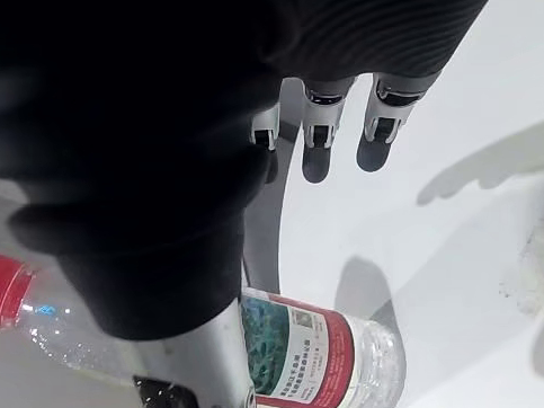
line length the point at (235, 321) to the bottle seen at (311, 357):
12.0 cm.
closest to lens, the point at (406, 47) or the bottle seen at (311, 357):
The point at (406, 47).
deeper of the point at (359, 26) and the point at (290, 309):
The point at (290, 309).
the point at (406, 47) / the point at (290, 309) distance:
13.8 cm.
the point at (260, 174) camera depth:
6.4 cm.
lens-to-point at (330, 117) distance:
14.8 cm.
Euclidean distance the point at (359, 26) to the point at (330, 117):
7.8 cm.
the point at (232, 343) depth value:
6.8 cm.
